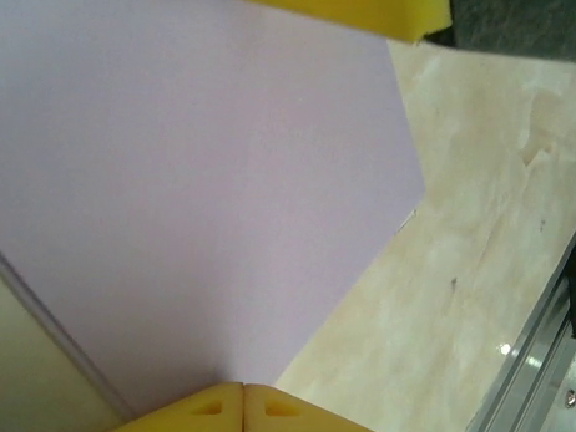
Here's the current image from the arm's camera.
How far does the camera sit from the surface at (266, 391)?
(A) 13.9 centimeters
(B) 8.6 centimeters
B
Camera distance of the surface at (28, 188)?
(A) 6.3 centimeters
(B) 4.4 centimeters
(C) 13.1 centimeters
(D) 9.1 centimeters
A
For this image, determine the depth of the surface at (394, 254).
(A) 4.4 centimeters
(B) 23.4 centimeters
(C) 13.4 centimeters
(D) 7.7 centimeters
C
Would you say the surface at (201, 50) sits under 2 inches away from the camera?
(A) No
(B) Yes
A
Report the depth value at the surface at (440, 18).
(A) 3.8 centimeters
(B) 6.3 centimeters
B
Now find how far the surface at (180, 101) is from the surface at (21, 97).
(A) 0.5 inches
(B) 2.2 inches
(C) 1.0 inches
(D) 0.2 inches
C
